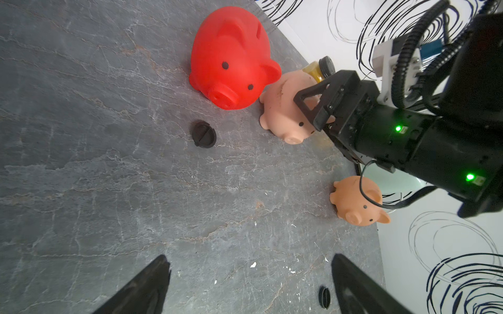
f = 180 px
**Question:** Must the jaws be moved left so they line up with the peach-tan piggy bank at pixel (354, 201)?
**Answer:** no

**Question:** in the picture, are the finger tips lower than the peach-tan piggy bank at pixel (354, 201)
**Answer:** yes

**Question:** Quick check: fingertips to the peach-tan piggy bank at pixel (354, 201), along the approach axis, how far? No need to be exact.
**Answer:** 26 centimeters

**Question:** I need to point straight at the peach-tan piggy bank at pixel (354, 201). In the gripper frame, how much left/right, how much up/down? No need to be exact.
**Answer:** right 24 centimeters; down 18 centimeters

